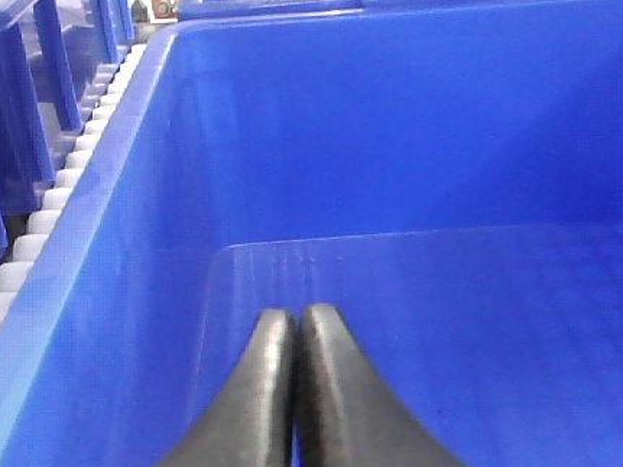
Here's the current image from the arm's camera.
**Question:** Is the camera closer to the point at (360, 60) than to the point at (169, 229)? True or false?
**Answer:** False

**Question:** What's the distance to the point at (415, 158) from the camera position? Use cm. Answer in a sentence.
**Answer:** In camera coordinates, the point at (415, 158) has a depth of 47.7 cm.

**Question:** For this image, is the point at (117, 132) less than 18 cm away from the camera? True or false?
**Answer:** False

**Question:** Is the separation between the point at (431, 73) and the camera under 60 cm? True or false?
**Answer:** True

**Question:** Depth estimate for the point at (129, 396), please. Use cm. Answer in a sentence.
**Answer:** The point at (129, 396) lies at roughly 27.8 cm from the camera.

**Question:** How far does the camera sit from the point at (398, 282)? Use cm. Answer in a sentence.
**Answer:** In camera coordinates, the point at (398, 282) has a depth of 46.8 cm.

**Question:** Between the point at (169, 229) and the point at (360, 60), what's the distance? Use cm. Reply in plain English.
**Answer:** Straight-line distance, the point at (169, 229) to the point at (360, 60): 16.4 cm.

